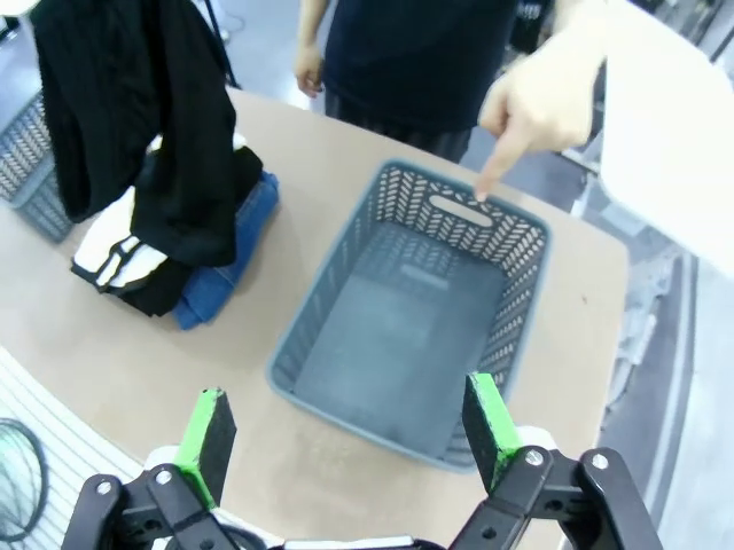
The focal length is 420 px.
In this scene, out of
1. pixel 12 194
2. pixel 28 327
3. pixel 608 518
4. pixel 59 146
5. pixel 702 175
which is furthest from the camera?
pixel 702 175

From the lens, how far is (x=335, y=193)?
606mm

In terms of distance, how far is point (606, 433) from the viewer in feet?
4.416

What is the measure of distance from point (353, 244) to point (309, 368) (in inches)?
6.27

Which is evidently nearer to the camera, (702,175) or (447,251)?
(447,251)

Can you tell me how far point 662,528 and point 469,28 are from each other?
5.748ft

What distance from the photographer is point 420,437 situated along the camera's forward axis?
474mm

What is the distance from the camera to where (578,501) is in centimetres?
8.5

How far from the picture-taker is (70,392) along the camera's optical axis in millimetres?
455

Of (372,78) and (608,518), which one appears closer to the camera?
(608,518)

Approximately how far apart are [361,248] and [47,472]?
667mm

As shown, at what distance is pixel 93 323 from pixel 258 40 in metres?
2.155

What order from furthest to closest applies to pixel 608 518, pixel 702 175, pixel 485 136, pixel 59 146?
1. pixel 485 136
2. pixel 702 175
3. pixel 59 146
4. pixel 608 518

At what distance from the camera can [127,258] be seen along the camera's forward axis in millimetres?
427

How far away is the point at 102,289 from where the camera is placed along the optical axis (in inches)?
16.61

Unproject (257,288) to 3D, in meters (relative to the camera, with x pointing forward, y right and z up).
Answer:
(0.538, -0.143, -0.005)

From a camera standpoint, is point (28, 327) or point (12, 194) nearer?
point (28, 327)

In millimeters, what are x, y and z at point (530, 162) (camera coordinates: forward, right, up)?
(1827, 782, 585)

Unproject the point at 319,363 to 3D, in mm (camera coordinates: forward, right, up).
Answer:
(501, -57, -97)

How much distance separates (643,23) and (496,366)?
1.503m

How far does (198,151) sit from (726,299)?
2034 mm

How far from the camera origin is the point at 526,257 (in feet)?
1.654

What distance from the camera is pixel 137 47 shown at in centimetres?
23.0
